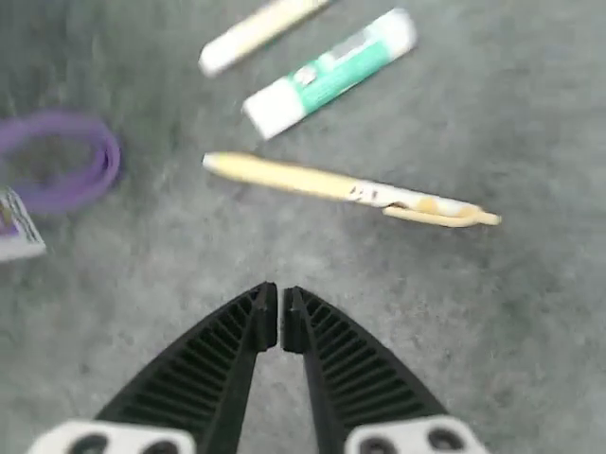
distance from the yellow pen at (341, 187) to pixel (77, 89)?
It comes to 0.134 meters.
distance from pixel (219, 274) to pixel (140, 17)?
It comes to 0.131 meters.
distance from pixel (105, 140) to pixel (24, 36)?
It comes to 0.062 meters.
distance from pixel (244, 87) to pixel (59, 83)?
It comes to 0.086 meters.
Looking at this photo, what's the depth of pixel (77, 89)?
Somewhere near 0.203 meters.
